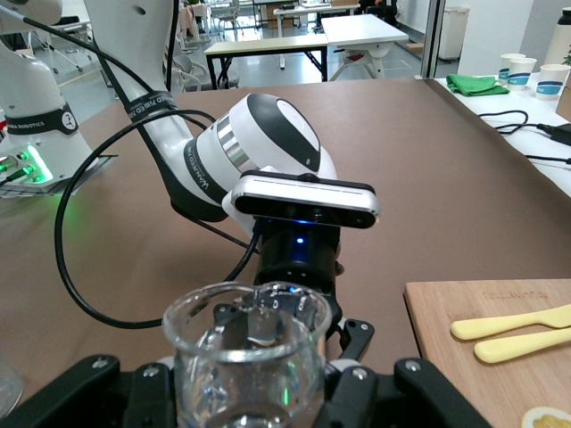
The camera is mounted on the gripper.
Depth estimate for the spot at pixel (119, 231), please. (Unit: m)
0.590
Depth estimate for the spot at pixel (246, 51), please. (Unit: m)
2.188
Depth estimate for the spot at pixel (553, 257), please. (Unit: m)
0.461
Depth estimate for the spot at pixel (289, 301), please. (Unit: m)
0.144
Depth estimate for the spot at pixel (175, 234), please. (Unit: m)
0.571
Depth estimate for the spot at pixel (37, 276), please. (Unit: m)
0.509
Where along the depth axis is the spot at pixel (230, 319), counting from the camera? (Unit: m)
0.141
